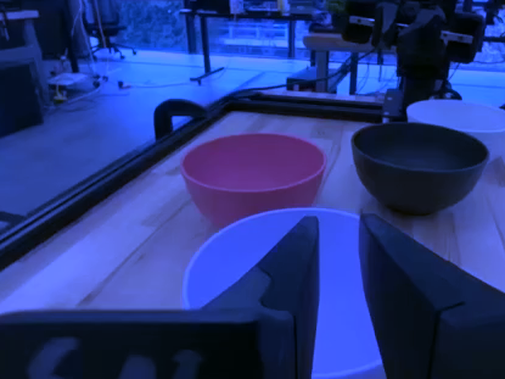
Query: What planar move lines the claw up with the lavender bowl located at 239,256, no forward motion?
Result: 54mm to the left, 101mm down
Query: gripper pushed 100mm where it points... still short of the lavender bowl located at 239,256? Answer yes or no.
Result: yes
